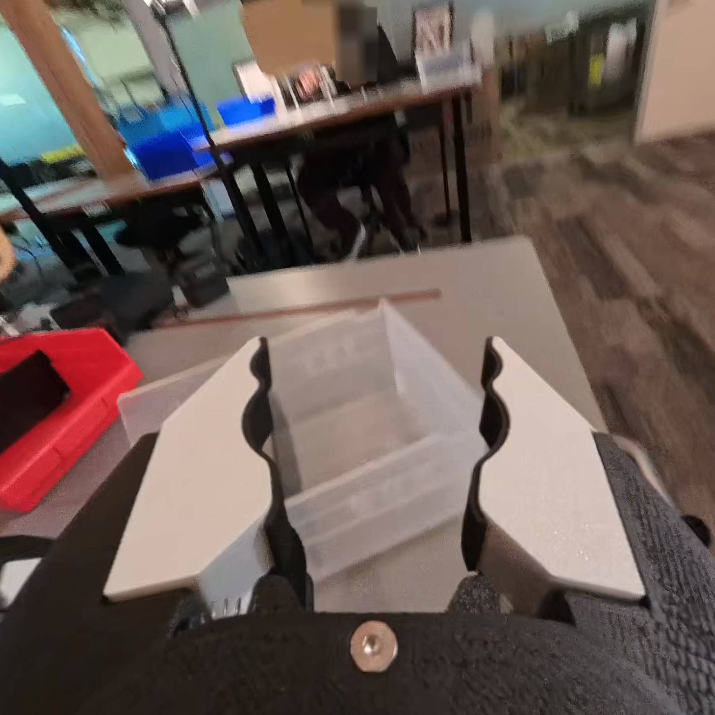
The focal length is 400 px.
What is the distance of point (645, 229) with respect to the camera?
2046 mm

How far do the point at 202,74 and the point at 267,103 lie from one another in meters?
2.185

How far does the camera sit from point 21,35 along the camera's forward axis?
242.8 cm

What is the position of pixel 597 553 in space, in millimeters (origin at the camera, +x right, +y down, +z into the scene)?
(39, 32, 61)

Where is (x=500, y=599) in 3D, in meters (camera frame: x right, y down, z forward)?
(0.025, 0.043, 0.067)

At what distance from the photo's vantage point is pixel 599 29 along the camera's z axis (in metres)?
2.996

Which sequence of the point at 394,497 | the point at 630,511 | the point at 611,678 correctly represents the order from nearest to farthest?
the point at 611,678 → the point at 630,511 → the point at 394,497

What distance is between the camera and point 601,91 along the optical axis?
3.661 m

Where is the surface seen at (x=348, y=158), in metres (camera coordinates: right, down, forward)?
(-0.032, -0.853, 1.742)

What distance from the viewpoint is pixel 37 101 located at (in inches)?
160.71

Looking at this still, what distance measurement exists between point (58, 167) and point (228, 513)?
555.7 cm

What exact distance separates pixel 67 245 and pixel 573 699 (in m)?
2.998

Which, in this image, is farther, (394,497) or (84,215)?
(84,215)

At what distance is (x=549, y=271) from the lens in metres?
1.942

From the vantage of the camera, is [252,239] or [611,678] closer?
[611,678]

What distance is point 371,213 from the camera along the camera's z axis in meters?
2.610

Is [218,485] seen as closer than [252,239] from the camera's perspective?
Yes

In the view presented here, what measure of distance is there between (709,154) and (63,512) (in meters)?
3.886

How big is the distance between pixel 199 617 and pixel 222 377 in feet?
0.201

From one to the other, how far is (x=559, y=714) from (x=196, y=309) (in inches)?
31.51

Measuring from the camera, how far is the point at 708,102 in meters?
3.045

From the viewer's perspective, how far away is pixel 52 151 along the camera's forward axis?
4294mm

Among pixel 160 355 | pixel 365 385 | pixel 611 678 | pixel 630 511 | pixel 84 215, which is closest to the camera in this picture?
pixel 611 678
